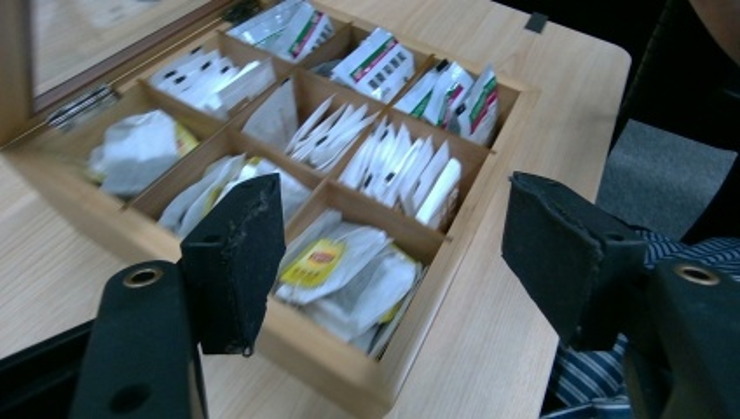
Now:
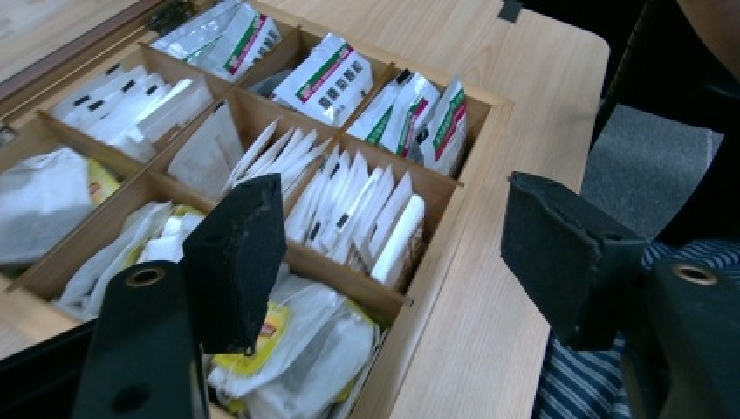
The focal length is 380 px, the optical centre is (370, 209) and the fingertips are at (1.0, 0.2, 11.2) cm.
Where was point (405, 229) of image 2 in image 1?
[444, 186]
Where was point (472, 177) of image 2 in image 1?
[502, 147]
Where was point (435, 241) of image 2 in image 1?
[471, 194]
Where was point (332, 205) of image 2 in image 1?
[382, 162]
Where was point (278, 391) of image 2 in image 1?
[336, 305]
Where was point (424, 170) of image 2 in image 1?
[461, 140]
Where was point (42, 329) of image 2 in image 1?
[150, 239]
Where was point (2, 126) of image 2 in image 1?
[110, 90]
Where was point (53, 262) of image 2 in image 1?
[153, 193]
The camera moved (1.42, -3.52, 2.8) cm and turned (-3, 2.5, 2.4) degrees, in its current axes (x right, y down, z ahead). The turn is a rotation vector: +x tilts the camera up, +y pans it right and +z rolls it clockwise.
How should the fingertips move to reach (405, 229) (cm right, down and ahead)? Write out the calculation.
Same point in image 1: (444, 186)
Lens distortion: small
Without the rotation = (444, 186) rotated by (3, -2.5, -2.4) degrees = (426, 163)
Disparity in y = 163 − 229 = -66 px
Pixels from centre = 163 − 209 = -46 px
Depth = (focal length × move down − pixels from centre × move ahead) / disparity = (380 × (-3.52) − (-46) × 2.8) / (-66) = (-1337.6 − (-128.8)) / (-66) = -1208.8 / (-66) = 18.3 cm
Right of the camera = (x − centre x) × depth / focal length = (405 − 370) × 18.3 / 380 = 1.7 cm
Down from the camera = (y − centre y) × depth / focal length = (229 − 209) × 18.3 / 380 = 1.0 cm
From the fingertips = (right, down, depth) − fingertips = (1.7, 1.0, 18.3) − (1.0, 0.2, 11.2) = (0.7, 0.8, 7.1) cm
If I closed now, would that point be between the fingertips? no
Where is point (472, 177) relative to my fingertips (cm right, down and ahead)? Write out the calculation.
Same point in image 1: (502, 147)
Lens distortion: small
Without the rotation = (502, 147) rotated by (3, -2.5, -2.4) degrees = (482, 122)
Disparity in y = 122 − 177 = -55 px
Pixels from centre = 122 − 209 = -87 px
Depth = (focal length × move down − pixels from centre × move ahead) / disparity = (380 × (-3.52) − (-87) × 2.8) / (-55) = (-1337.6 − (-243.6)) / (-55) = -1094 / (-55) = 19.9 cm
Right of the camera = (x − centre x) × depth / focal length = (472 − 370) × 19.9 / 380 = 5.3 cm
Down from the camera = (y − centre y) × depth / focal length = (177 − 209) × 19.9 / 380 = -1.7 cm
From the fingertips = (right, down, depth) − fingertips = (5.3, -1.7, 19.9) − (1.0, 0.2, 11.2) = (4.3, -1.9, 8.7) cm
If I closed now, would that point be between the fingertips? no
